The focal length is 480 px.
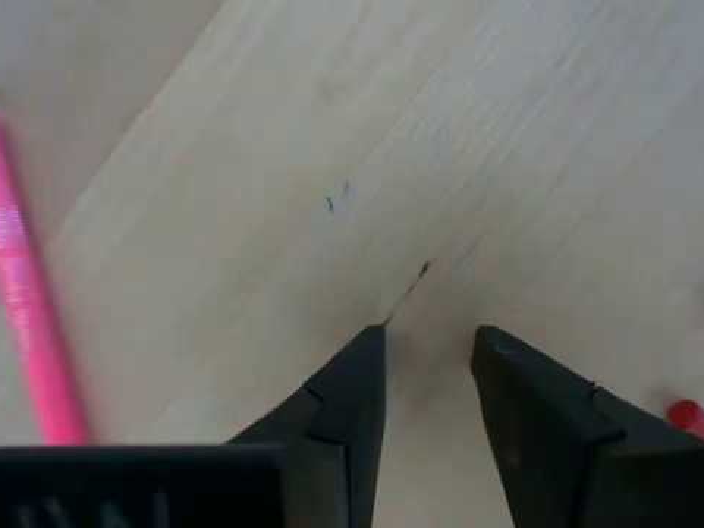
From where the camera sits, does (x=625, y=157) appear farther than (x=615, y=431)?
Yes

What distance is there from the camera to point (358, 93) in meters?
0.090

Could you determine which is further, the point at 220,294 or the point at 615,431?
the point at 220,294

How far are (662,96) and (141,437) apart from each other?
0.401 feet

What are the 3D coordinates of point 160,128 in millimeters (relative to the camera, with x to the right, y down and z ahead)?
(-36, -26, 93)

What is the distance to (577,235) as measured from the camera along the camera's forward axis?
8.7cm

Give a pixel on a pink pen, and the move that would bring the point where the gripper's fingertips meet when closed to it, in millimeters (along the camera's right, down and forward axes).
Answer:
[21, 279], offset (-84, -17, -9)

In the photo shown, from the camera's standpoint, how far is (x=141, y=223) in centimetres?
9.6

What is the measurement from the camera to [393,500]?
0.096 m

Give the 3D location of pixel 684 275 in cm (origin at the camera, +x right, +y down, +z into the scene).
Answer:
(6.3, 0.2, 8.6)

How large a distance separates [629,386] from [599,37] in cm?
6.7

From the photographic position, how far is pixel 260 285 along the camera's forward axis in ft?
0.306

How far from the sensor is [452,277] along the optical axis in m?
0.090

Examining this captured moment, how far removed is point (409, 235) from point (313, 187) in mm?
20

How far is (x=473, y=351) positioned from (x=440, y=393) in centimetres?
1.1

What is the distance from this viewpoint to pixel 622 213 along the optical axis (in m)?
0.086

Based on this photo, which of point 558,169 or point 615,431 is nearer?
point 615,431

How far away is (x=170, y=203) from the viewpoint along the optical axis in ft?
0.310
